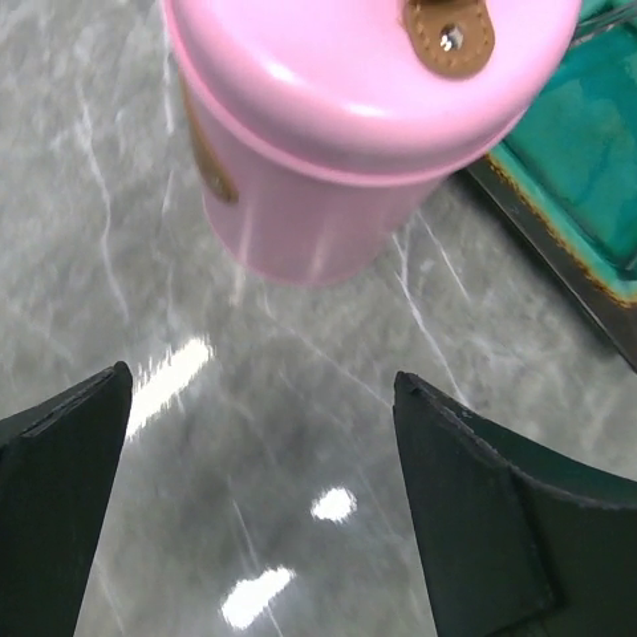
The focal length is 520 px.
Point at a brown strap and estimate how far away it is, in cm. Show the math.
Pixel: (453, 39)
Edges: (410, 39), (494, 39)
Size in pixels = 494 - 410 = 84 px
True size ≈ 2.0 cm
Distance from the camera = focal length × true size / size in pixels = 520 × 2.0 / 84 = 12.4 cm
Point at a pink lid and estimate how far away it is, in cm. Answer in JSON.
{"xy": [320, 82], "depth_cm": 11.6}
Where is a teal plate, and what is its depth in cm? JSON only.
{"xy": [600, 173], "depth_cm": 28.8}
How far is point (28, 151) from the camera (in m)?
0.271
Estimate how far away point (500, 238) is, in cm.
28.7
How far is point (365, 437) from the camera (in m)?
0.264
